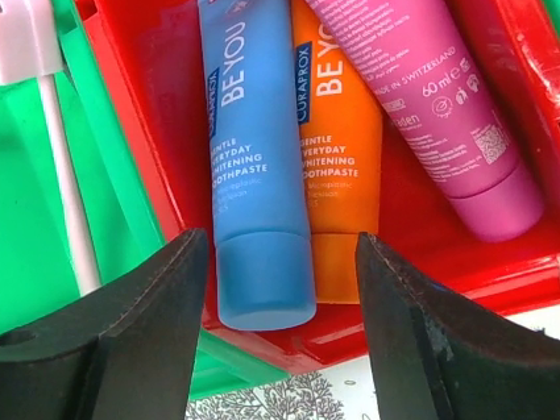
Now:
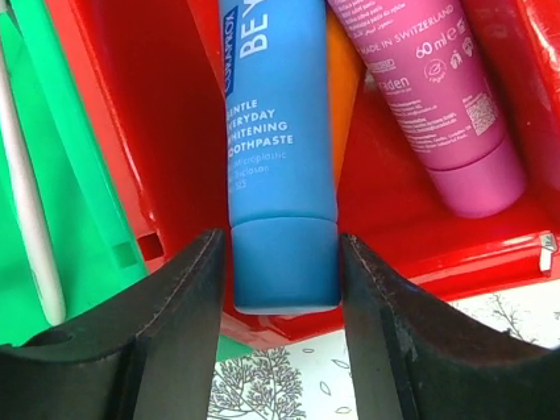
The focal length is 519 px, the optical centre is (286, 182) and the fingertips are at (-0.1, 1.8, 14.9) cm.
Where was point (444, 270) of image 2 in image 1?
[471, 292]
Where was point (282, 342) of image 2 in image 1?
[316, 367]
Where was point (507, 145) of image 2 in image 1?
[522, 171]
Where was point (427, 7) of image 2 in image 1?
[430, 51]
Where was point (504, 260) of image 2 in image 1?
[526, 281]
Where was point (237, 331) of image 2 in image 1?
[274, 355]
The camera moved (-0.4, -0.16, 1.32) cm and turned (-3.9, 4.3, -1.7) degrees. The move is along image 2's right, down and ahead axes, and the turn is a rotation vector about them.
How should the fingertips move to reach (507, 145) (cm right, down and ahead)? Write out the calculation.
Match in image 1: (522, 171)
Lens distortion: small
Corrected for the turn = (522, 171) rotated by (3.9, -4.3, 1.7) degrees = (478, 143)
Disparity in x = 478 - 507 = -29 px
Pixels from centre = 478 - 286 = 192 px
Depth = (focal length * move right - pixels from centre * move ahead) / disparity = (519 * (-0.4) - 192 * 1.32) / (-29) = (-207.6 - 253.44) / (-29) = -461.04 / (-29) = 15.9 cm
Right of the camera = (x - centre x) * depth / focal length = (507 - 286) * 15.9 / 519 = 6.8 cm
Down from the camera = (y - centre y) * depth / focal length = (145 - 182) * 15.9 / 519 = -1.1 cm
From the fingertips = (right, down, depth) - fingertips = (6.8, -1.1, 15.9) - (-0.1, 1.8, 14.9) = (6.9, -2.9, 1.0) cm
Between the fingers? no
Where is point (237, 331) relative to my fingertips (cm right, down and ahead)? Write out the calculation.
Match in image 1: (274, 355)
Lens distortion: small
Corrected for the turn = (274, 355) rotated by (3.9, -4.3, 1.7) degrees = (231, 316)
Disparity in y = 316 - 331 = -15 px
Pixels from centre = 316 - 182 = 134 px
Depth = (focal length * move down - pixels from centre * move ahead) / disparity = (519 * (-0.16) - 134 * 1.32) / (-15) = (-83.04 - 176.88) / (-15) = -259.92 / (-15) = 17.3 cm
Right of the camera = (x - centre x) * depth / focal length = (237 - 286) * 17.3 / 519 = -1.6 cm
Down from the camera = (y - centre y) * depth / focal length = (331 - 182) * 17.3 / 519 = 5.0 cm
From the fingertips = (right, down, depth) - fingertips = (-1.6, 5.0, 17.3) - (-0.1, 1.8, 14.9) = (-1.5, 3.2, 2.4) cm
Between the fingers? no
